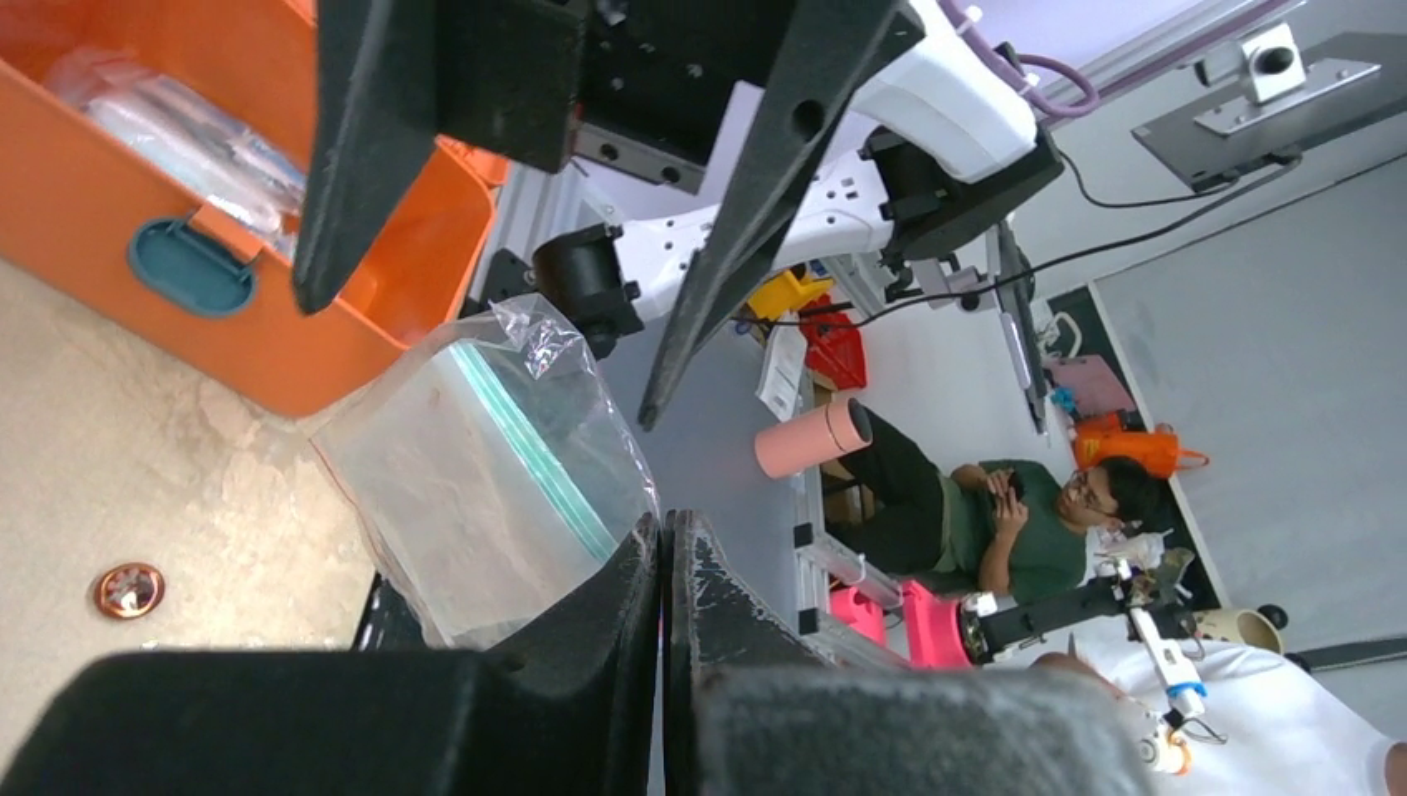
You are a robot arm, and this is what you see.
how wide is the grey-blue latch, more than 7 centimeters? No
camera to the grey-blue latch distance pls
(in centimetres) Digits only. 31.1
